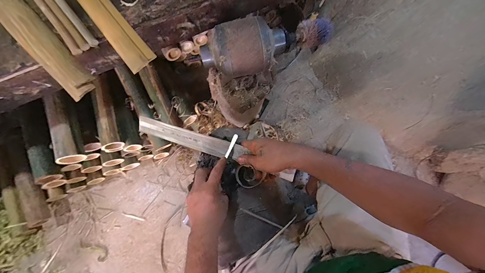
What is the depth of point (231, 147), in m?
0.44
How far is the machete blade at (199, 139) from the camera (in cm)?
47.3
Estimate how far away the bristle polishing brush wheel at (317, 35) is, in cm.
58.5
